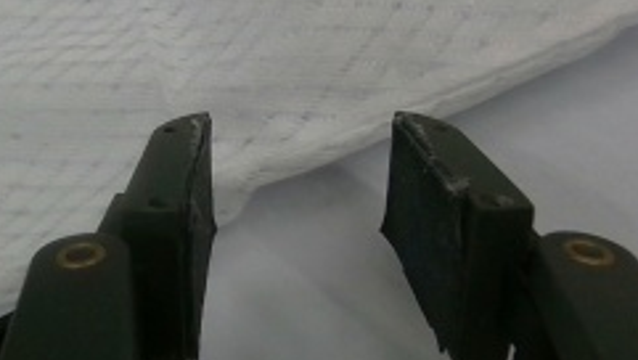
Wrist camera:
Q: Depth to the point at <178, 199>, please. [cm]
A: approximately 7.4 centimeters
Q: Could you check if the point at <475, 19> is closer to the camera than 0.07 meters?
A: no
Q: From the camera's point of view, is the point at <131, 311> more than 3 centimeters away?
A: yes
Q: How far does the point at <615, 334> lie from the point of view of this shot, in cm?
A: approximately 5.9 centimeters
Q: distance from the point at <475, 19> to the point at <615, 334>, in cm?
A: approximately 10.5 centimeters
